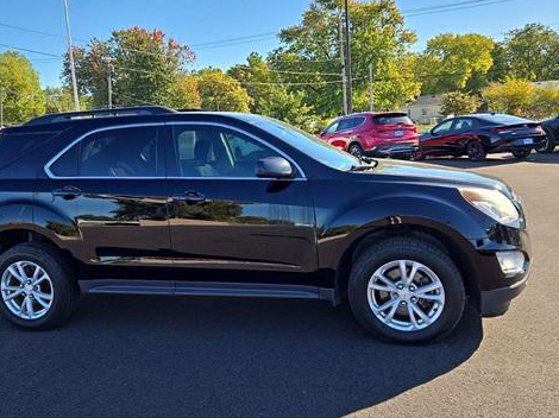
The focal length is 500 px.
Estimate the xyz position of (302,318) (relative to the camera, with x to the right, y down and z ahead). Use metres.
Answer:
(0.19, 0.94, 4.31)

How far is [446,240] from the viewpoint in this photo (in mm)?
3732

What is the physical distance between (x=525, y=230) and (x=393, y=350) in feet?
4.36

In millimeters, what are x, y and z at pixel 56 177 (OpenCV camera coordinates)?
(-1939, -274, 4173)

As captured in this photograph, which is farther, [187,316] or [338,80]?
[338,80]

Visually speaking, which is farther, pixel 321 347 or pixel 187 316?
pixel 187 316

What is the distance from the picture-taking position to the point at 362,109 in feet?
163

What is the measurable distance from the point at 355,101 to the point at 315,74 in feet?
16.8

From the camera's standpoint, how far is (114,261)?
13.5ft

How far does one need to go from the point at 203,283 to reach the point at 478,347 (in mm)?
2082

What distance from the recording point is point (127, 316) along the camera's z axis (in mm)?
4500

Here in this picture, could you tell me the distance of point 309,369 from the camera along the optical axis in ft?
11.2

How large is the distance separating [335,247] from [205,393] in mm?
1390

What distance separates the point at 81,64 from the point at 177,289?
69.1 metres

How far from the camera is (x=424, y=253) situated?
3.63m

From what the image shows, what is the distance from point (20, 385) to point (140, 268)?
122cm

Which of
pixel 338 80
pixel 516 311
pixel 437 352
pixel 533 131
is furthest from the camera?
pixel 338 80

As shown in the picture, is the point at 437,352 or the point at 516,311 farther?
the point at 516,311

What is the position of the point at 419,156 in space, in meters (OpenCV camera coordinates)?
(4.74, -1.82, 17.30)

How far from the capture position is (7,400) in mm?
3109

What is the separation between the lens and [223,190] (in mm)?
3892

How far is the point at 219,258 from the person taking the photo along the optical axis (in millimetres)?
3918

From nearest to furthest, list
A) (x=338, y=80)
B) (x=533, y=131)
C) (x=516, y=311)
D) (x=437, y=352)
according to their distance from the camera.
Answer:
1. (x=437, y=352)
2. (x=516, y=311)
3. (x=533, y=131)
4. (x=338, y=80)
